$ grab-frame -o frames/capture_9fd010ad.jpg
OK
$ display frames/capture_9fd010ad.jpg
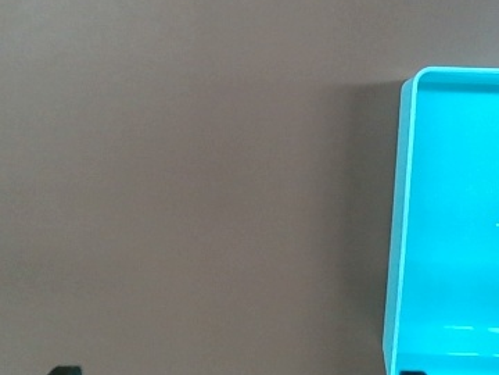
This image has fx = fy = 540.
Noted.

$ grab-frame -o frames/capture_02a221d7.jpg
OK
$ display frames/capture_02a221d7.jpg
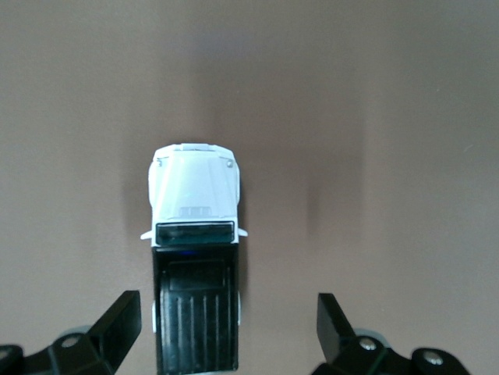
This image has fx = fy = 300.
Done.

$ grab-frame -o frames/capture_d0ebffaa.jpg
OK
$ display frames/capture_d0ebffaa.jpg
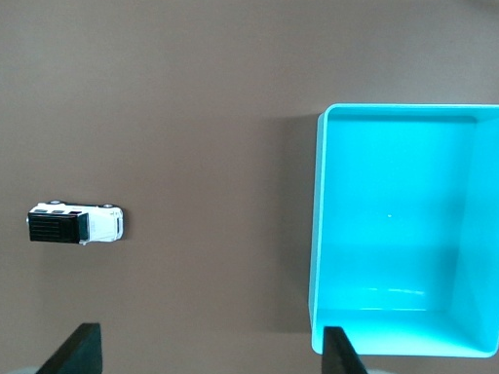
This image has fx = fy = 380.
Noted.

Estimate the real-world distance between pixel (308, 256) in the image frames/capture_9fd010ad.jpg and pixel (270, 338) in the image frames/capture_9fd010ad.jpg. 4.1 inches
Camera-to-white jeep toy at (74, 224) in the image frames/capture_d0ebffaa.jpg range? 20.1 inches
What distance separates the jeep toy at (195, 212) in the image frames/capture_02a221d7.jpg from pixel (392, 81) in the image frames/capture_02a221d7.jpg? 6.4 inches
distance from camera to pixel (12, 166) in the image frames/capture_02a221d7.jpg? 7.1 inches
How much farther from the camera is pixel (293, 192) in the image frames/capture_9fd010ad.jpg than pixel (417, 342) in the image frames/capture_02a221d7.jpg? 13.0 inches
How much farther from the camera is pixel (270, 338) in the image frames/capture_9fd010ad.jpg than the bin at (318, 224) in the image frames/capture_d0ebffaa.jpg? 4.8 inches
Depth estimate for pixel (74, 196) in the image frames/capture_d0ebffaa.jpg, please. 22.0 inches
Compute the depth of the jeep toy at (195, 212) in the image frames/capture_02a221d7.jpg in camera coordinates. 6.6 inches
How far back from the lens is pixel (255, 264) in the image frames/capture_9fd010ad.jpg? 23.1 inches
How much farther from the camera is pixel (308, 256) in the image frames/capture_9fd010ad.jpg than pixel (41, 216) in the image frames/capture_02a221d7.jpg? 15.6 inches
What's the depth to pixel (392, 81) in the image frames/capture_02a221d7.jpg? 8.3 inches
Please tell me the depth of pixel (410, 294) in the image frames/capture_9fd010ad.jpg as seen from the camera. 22.8 inches
